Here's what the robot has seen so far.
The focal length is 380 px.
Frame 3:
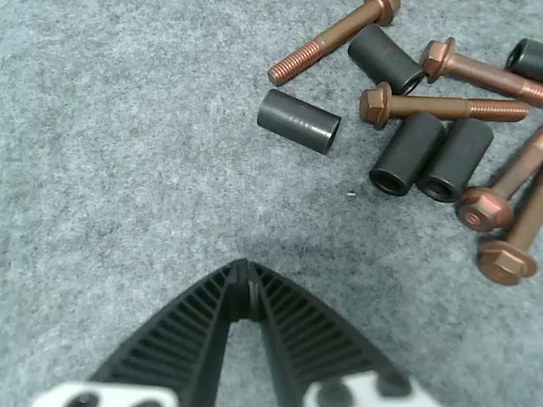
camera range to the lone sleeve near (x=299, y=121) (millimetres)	164
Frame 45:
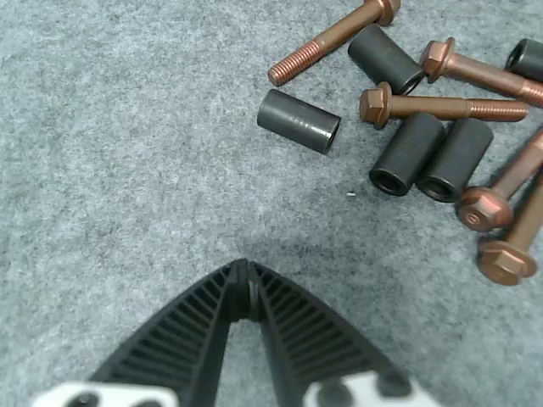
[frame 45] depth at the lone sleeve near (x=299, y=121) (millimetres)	164
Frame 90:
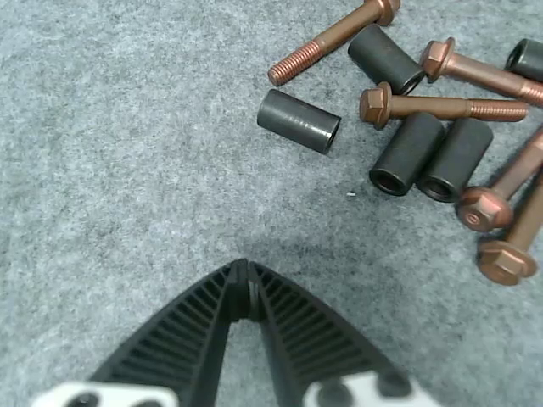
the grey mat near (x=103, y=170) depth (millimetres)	175
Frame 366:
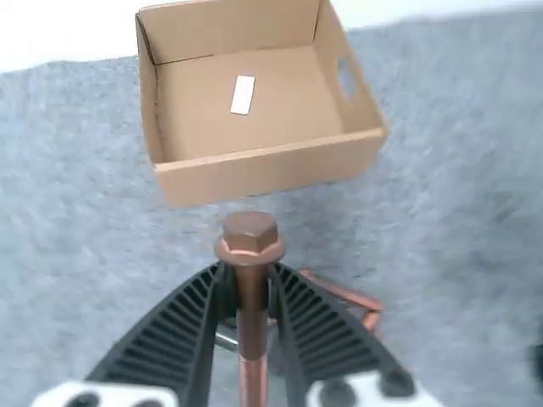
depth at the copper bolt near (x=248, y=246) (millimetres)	116
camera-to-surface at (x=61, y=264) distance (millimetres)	314
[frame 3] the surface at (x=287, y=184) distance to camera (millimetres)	171
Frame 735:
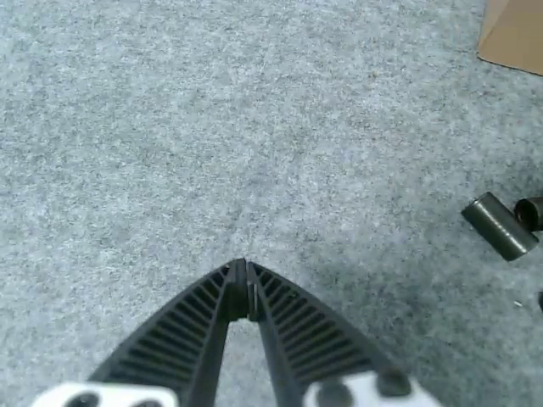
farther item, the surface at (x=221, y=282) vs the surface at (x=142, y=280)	surface at (x=142, y=280)
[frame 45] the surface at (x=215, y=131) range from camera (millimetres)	180
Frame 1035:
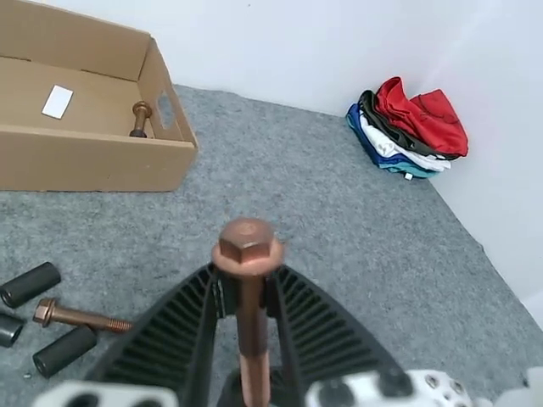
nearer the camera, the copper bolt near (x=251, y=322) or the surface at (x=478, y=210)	copper bolt near (x=251, y=322)
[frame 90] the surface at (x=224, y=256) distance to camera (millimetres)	161
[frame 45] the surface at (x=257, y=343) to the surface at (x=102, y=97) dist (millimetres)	136
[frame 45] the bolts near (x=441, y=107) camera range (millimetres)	170
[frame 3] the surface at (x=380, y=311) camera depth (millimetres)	153
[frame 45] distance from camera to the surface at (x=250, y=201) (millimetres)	169
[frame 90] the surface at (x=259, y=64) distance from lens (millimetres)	192
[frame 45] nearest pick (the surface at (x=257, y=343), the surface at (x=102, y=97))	surface at (x=257, y=343)
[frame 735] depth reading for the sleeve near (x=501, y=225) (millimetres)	193
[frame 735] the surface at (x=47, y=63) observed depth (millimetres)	257
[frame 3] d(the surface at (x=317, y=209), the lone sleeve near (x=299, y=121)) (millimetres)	39
